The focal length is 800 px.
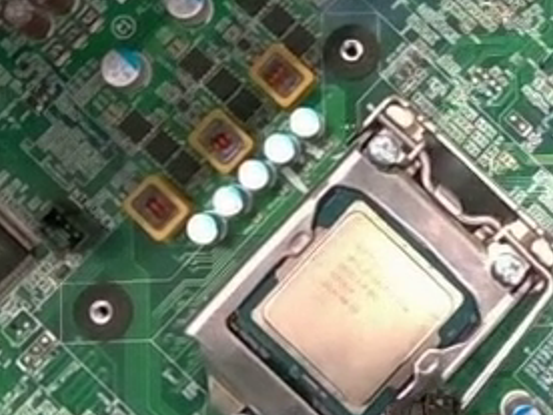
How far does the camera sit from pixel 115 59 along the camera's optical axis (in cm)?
16.2

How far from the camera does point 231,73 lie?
0.168 m

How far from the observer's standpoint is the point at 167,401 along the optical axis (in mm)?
171

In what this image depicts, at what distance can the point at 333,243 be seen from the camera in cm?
16.2

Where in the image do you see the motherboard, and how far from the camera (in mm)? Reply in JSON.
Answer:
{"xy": [31, 335], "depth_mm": 173}

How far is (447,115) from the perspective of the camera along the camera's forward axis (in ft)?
0.543

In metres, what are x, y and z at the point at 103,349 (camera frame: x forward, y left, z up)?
(0.172, 0.035, -0.029)

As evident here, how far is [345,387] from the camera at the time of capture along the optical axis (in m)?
0.162

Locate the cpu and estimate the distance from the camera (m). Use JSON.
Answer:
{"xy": [357, 303], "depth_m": 0.162}

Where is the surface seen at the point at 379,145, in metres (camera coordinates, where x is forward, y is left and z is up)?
(0.165, -0.022, 0.013)

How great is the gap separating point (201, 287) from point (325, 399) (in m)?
0.034

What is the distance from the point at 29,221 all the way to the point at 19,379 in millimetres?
32

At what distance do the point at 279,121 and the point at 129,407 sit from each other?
6.6cm

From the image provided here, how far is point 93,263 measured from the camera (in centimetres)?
17.2

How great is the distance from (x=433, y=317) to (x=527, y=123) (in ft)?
0.150

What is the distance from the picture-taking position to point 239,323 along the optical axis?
16.6 cm
